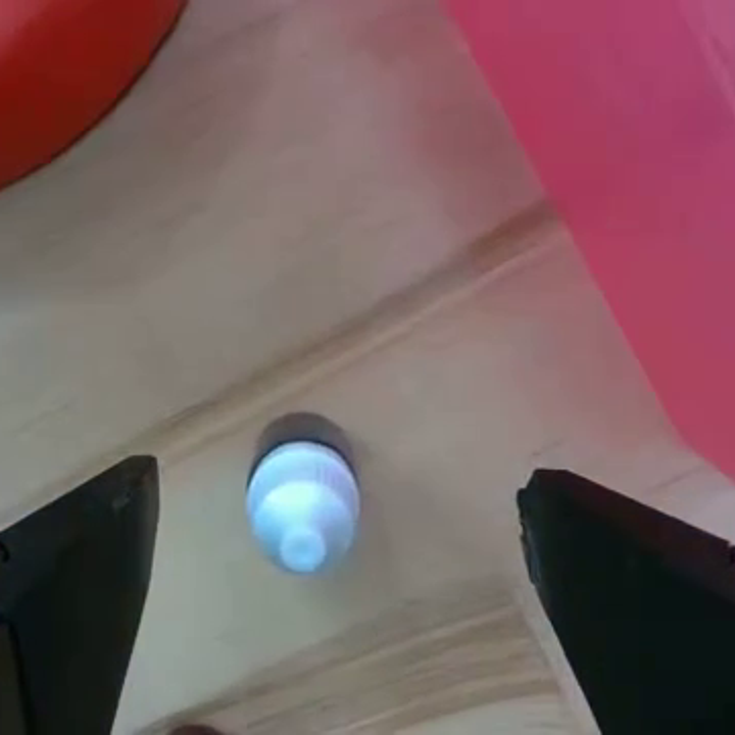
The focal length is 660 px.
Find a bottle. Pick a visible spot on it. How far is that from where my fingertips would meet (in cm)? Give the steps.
Where the fingertips would meet: pixel (346, 490), depth ≈ 11.0 cm
Bottle: pixel (305, 503), depth ≈ 11.1 cm
Forward = object depth - fingertip depth = 11.1 - 11.0 = 0.1 cm
Right of the fingertips ≈ -0.7 cm
Down from the fingertips ≈ 0.2 cm
Total distance = sqrt(forward^2 + right^2 + down^2) = sqrt(0.1^2 + (-0.7)^2 + 0.2^2) = 0.7 cm
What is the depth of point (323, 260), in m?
0.128
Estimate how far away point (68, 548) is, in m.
0.071
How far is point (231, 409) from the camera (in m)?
0.133
